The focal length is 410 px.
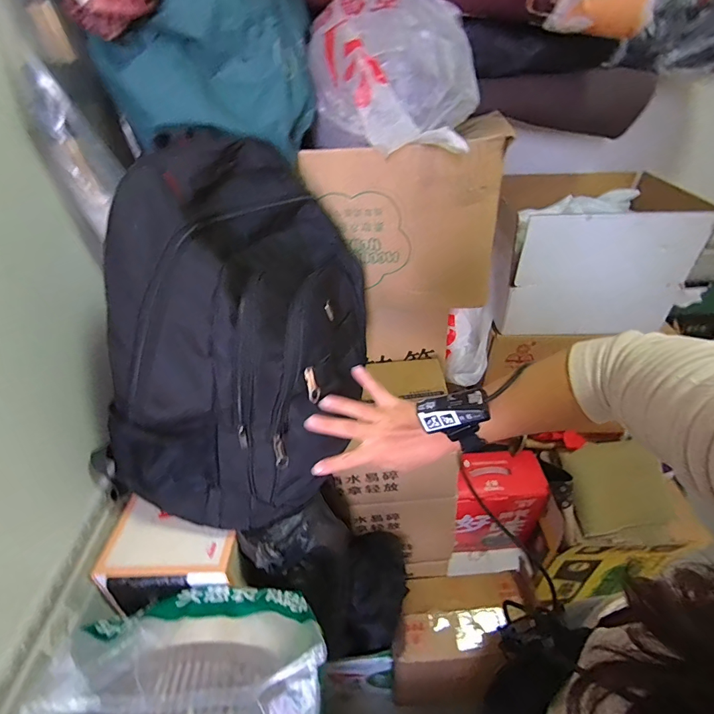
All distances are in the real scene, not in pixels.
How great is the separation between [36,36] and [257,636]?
75.9cm

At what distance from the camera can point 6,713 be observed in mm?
421

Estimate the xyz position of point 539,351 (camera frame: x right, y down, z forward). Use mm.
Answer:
(409, -13, 912)

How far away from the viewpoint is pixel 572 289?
82.9cm

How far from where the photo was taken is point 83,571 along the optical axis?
1.762 feet

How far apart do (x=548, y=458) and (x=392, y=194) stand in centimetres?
80.5

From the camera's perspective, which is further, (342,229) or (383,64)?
(342,229)

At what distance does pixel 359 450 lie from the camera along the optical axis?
483mm

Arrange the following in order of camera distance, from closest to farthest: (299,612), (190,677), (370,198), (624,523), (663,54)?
(190,677), (299,612), (370,198), (663,54), (624,523)

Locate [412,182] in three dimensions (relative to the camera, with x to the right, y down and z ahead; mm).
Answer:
(81, -257, 598)

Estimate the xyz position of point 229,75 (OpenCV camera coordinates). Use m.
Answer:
(-0.153, -0.340, 0.491)

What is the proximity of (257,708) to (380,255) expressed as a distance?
616 mm

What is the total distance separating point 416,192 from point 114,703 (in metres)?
0.738

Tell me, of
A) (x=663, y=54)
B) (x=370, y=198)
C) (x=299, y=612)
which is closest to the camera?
(x=299, y=612)

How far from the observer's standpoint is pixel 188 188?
41.8 centimetres

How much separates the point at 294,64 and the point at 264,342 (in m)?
0.386

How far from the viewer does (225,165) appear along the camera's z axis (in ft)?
1.496

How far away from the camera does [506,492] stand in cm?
100.4

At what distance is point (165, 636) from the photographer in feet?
1.651

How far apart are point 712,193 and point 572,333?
2.961ft

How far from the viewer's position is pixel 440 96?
555 millimetres

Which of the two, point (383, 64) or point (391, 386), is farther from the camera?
point (391, 386)

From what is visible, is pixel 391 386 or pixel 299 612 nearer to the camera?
pixel 299 612
